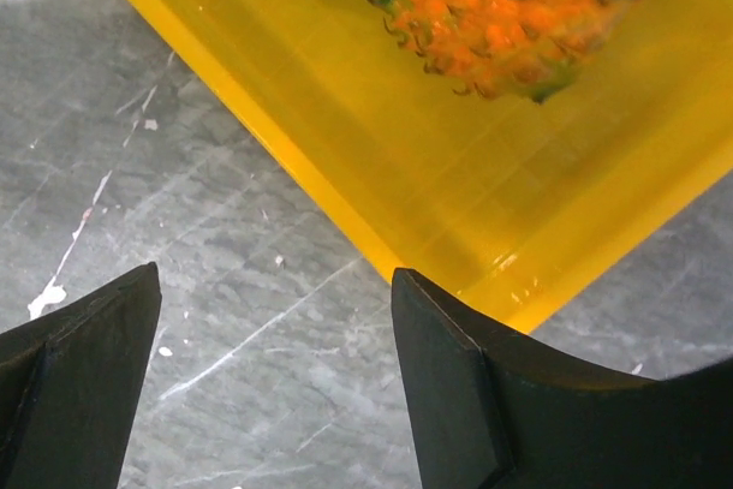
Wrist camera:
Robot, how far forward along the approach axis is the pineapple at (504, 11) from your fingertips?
Close to 11.0 centimetres.

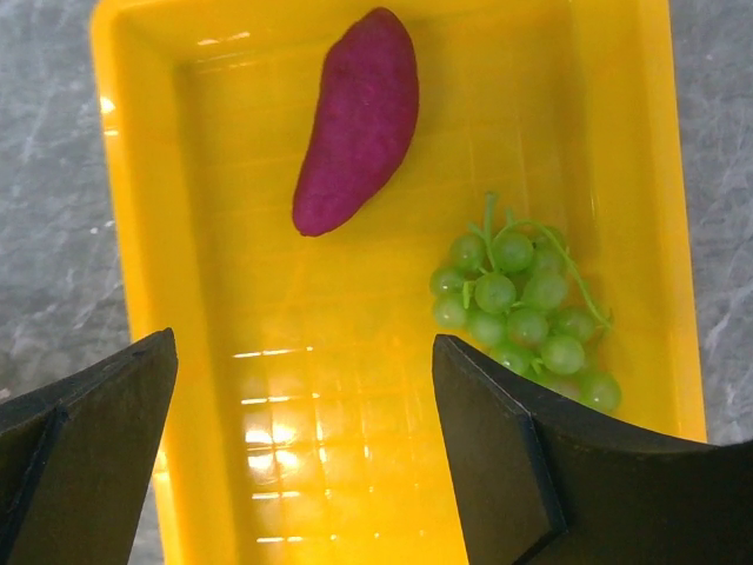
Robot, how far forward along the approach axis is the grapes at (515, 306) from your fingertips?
Close to 6.3 centimetres.

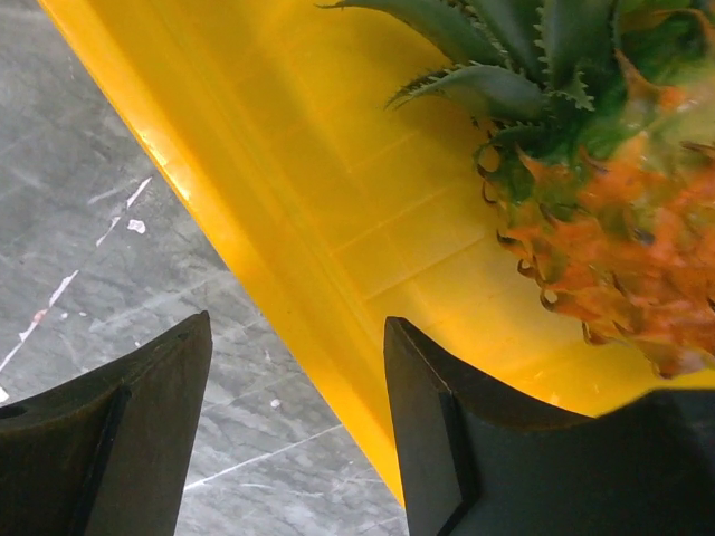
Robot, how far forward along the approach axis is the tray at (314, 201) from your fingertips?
Close to 7.4 centimetres.

